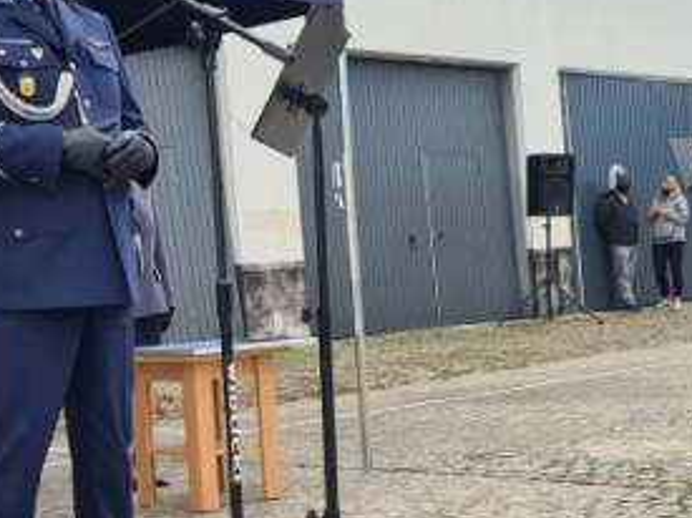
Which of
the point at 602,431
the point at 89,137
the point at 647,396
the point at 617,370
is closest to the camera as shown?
the point at 89,137

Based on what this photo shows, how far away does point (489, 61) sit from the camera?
18.7 metres

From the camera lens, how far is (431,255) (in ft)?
58.4

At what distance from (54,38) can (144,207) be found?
183 cm

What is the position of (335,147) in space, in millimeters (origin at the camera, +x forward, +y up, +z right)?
(14072, 1154, -115)

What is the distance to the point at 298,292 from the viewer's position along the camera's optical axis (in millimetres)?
15798

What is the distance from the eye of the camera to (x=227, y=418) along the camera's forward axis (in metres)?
3.32

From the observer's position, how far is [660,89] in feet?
72.2

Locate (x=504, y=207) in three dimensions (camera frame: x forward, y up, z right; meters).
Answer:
(19.10, 0.71, 2.18)

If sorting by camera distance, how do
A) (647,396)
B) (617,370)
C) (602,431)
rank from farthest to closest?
(617,370) → (647,396) → (602,431)

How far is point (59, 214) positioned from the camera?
129 inches

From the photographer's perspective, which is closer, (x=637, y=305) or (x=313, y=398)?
(x=313, y=398)

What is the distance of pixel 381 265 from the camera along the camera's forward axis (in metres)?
17.0

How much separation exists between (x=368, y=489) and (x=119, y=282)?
114 inches

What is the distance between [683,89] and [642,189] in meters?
2.12

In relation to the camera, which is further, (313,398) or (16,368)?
(313,398)

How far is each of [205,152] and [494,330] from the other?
4.64 meters

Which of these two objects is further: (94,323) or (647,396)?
(647,396)

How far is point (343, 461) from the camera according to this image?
6.93m

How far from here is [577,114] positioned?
66.5ft

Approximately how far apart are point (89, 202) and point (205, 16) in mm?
628

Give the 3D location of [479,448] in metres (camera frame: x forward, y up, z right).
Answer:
(7.10, -0.98, 0.68)

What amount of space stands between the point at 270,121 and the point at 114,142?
0.41 metres
